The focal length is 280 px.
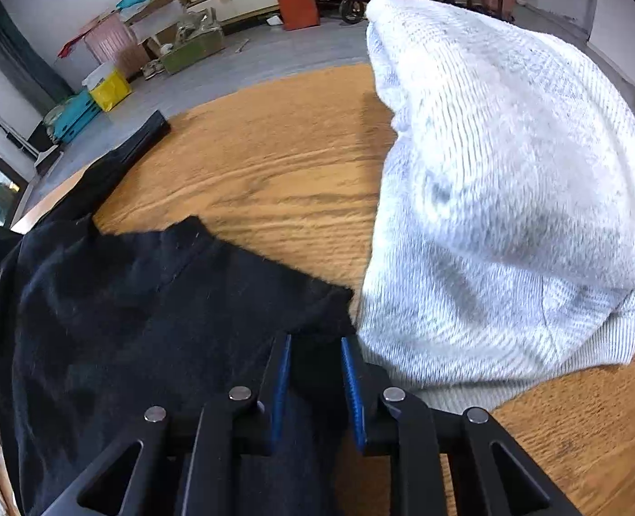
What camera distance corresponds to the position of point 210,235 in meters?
0.17

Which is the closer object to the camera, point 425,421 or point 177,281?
point 425,421

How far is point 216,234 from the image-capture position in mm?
187

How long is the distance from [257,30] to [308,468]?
2.13 m

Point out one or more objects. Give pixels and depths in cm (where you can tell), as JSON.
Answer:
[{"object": "grey sweater", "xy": [507, 204]}, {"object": "yellow bag", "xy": [110, 89], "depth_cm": 131.2}, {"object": "orange paper bag", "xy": [298, 7]}]

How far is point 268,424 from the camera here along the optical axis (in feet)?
0.21

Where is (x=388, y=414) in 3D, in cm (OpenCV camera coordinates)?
(2.0, 4.3, 6.7)

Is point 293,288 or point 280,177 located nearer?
point 293,288

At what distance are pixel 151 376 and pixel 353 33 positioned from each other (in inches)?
65.21

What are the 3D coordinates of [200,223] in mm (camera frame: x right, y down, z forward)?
(-80, -24, 178)

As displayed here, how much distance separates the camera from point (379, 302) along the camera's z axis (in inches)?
4.93

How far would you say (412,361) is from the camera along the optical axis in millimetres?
110

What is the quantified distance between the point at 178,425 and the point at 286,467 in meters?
0.07

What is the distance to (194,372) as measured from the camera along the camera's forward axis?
13.1cm

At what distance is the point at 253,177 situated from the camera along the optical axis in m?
0.20

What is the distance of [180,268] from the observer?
6.43 inches

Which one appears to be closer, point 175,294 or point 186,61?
point 175,294

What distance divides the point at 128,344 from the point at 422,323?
0.562ft
